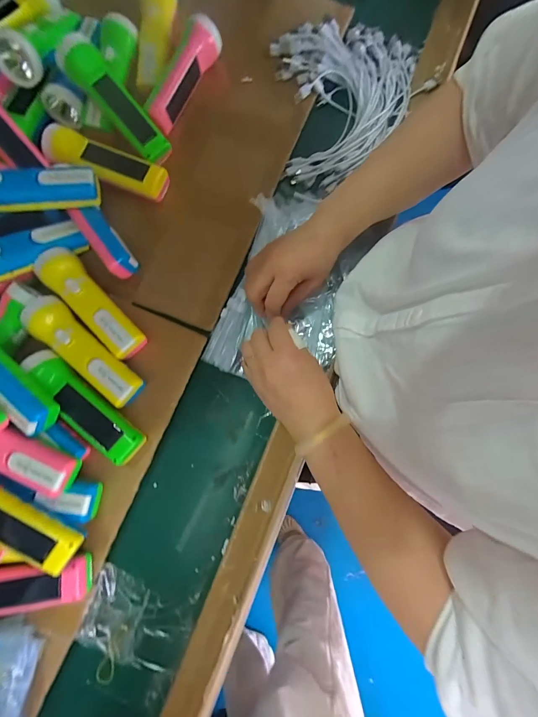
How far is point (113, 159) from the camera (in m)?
0.406
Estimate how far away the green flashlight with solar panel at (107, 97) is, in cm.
43.0
